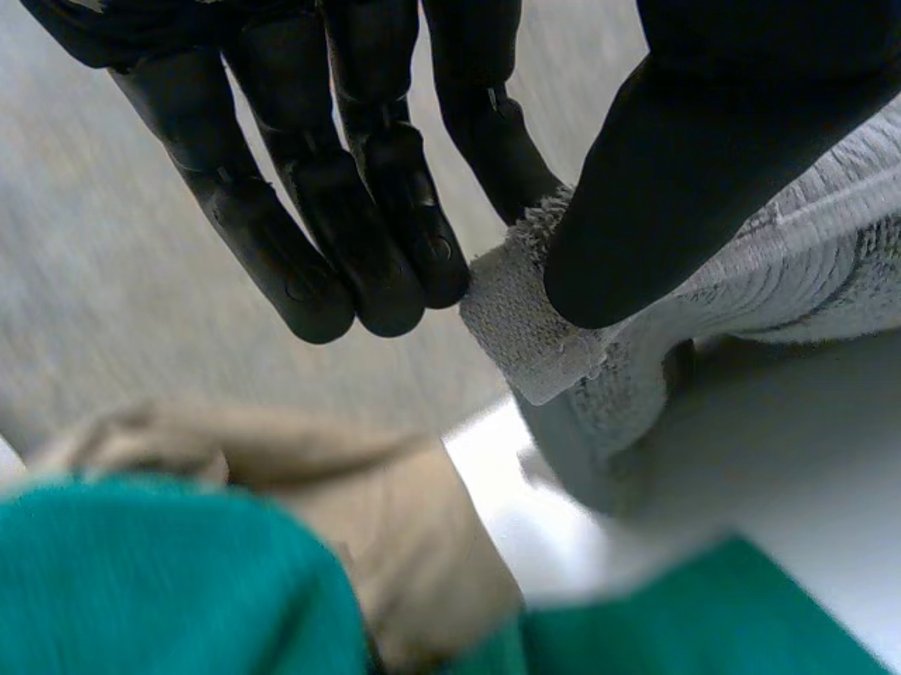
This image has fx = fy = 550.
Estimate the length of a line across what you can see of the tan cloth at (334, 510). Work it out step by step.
Real span ≈ 19.3 cm
Opposite edges: (146, 408), (514, 609)
Span in the image = √((514 − 146)² + (609 − 408)²) = 419 px
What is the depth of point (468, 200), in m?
0.54
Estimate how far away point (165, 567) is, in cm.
20.2
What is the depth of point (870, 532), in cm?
23.0
